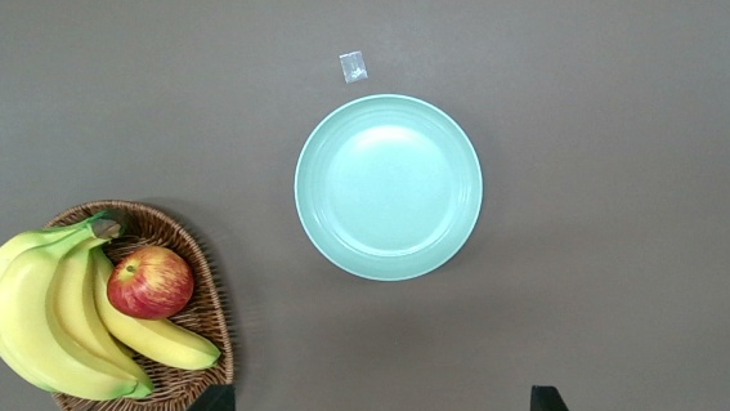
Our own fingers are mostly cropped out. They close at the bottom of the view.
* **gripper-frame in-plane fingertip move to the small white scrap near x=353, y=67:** 2.3 inches to the left, then 7.1 inches up
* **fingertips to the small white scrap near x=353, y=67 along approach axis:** 15.3 inches
